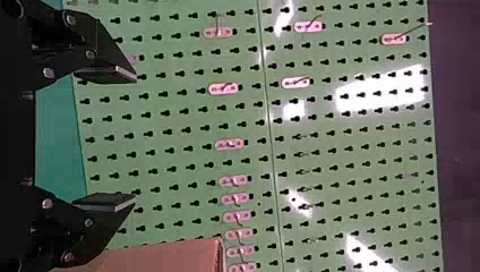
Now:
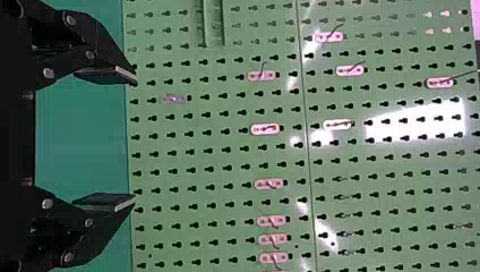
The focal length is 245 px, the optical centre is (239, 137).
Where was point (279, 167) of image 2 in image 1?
[239, 127]
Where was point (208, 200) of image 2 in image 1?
[168, 163]
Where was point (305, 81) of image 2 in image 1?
[263, 37]
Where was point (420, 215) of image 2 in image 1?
[373, 168]
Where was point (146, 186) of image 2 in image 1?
[101, 153]
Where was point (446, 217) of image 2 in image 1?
[396, 168]
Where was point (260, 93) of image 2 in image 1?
[218, 51]
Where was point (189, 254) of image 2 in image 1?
[152, 218]
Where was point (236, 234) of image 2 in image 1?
[198, 196]
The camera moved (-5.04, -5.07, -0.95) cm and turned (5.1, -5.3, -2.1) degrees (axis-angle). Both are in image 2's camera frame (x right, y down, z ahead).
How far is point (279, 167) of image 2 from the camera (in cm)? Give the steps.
Same point in image 1: (239, 127)
Lens distortion: small
With the camera's turn undone = (239, 127) rotated by (-5.1, 5.3, 2.1) degrees = (262, 149)
Disparity in y = 149 - 167 = -18 px
Pixels from centre = 149 - 137 = 12 px
Depth = (focal length * move down - pixels from centre * move ahead) / disparity = (245 * (-5.07) - 12 * (-0.95)) / (-18) = (-1242.15 - (-11.4)) / (-18) = -1230.75 / (-18) = 68.4 cm
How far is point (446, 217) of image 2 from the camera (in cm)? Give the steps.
Same point in image 1: (396, 168)
Lens distortion: small
With the camera's turn undone = (396, 168) rotated by (-5.1, 5.3, 2.1) degrees = (431, 200)
Disparity in y = 200 - 217 = -17 px
Pixels from centre = 200 - 137 = 63 px
Depth = (focal length * move down - pixels from centre * move ahead) / disparity = (245 * (-5.07) - 63 * (-0.95)) / (-17) = (-1242.15 - (-59.85)) / (-17) = -1182.3 / (-17) = 69.5 cm
